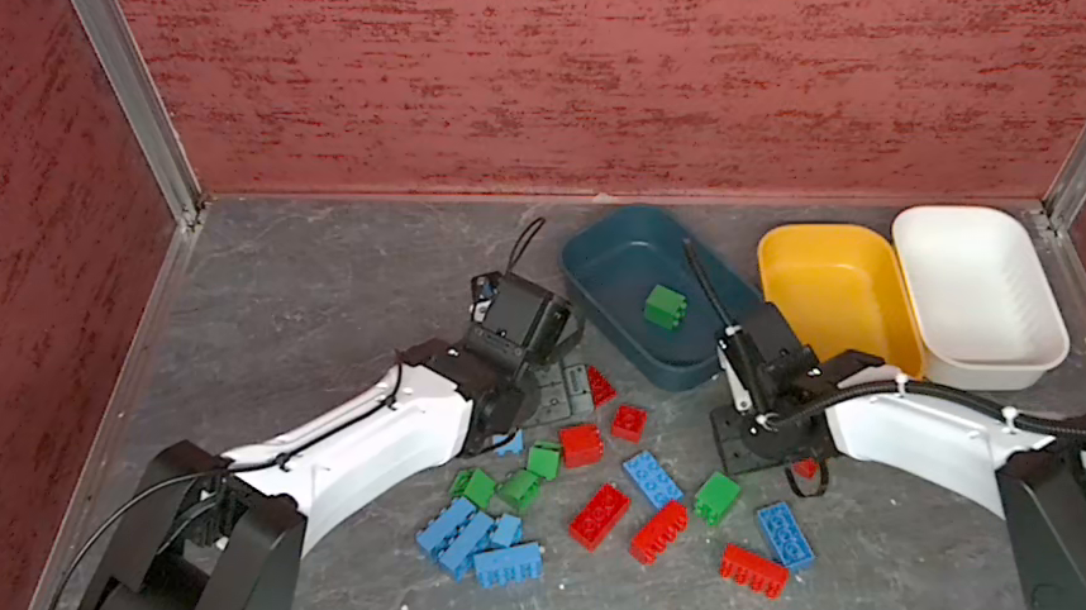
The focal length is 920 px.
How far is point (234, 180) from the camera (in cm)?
127.1
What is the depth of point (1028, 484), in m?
0.50
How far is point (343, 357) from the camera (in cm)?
108.7
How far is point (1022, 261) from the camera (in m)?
1.12
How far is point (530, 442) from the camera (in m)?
1.00
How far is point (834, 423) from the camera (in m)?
0.69
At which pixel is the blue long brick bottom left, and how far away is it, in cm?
(496, 567), 89.0 cm
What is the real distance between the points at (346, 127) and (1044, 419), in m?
0.91
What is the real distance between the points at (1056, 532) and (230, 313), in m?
0.94
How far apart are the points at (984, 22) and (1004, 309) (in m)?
0.34
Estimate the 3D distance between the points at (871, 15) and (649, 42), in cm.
25.1
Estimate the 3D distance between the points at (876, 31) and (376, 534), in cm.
78.8
